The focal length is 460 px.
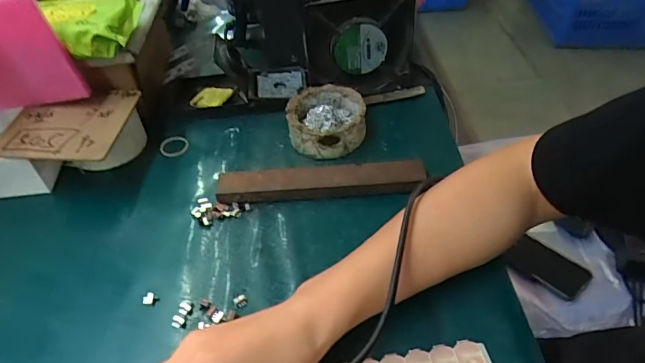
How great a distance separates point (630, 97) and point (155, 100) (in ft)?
1.532

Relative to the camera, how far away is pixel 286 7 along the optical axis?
57.8 centimetres

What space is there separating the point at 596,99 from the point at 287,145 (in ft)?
7.022

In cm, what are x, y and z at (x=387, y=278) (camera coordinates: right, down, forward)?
(4.3, 6.5, 30.6)

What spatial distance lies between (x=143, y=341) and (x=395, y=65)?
389 millimetres

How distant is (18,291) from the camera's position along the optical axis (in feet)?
1.238

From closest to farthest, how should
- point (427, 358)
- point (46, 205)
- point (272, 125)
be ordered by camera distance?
1. point (427, 358)
2. point (46, 205)
3. point (272, 125)

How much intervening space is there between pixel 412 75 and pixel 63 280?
42.1cm

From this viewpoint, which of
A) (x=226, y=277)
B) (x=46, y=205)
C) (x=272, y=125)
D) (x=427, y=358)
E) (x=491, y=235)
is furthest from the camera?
(x=272, y=125)

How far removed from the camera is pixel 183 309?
35.5 centimetres

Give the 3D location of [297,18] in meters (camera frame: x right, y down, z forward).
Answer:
(-0.032, -0.209, 0.590)

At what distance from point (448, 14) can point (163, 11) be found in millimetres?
2316

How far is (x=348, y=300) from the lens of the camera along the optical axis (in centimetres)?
29.5

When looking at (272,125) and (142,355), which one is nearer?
(142,355)

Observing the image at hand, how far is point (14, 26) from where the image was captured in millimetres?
419

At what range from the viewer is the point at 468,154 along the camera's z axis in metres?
1.029

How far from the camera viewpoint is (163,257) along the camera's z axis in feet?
1.315

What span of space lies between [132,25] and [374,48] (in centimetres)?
26.4

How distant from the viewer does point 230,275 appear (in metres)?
0.381

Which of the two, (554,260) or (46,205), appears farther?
(554,260)

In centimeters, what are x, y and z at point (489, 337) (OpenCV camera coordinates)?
(11.7, 10.9, 32.2)

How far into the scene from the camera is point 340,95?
514 millimetres

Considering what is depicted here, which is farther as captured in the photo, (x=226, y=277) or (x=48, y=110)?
(x=48, y=110)
